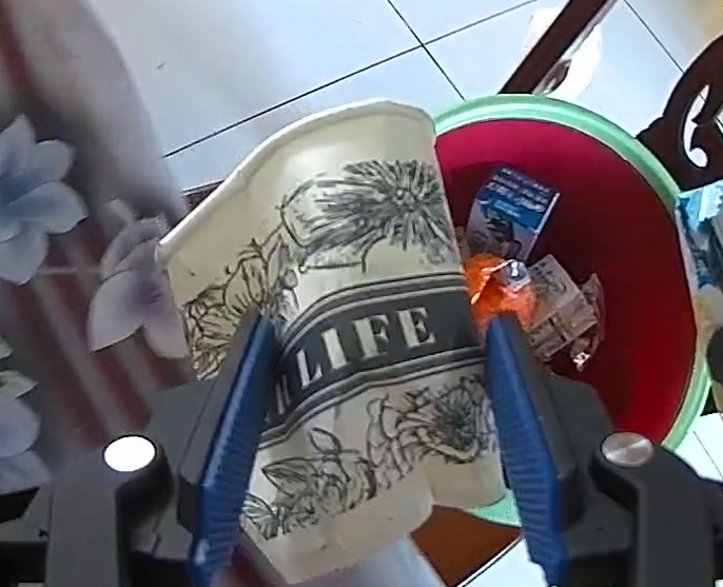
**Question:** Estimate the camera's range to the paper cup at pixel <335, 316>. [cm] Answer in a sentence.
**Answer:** From the lens, the paper cup at pixel <335, 316> is about 11.2 cm away.

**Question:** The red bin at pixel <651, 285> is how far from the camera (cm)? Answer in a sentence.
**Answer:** By my estimate, the red bin at pixel <651, 285> is 42.0 cm from the camera.

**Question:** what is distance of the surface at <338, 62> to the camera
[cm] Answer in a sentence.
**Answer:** Relative to the camera, the surface at <338, 62> sits at a depth of 115.3 cm.

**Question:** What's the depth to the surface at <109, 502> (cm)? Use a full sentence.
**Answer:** The distance from the camera to the surface at <109, 502> comes out to 7.3 cm.

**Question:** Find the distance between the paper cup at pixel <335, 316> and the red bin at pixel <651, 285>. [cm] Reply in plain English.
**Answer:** Straight-line distance, the paper cup at pixel <335, 316> to the red bin at pixel <651, 285>: 36.9 cm.

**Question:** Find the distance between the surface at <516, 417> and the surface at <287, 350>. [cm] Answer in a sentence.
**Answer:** In the real scene, the surface at <516, 417> and the surface at <287, 350> are separated by 4.3 cm, point to point.

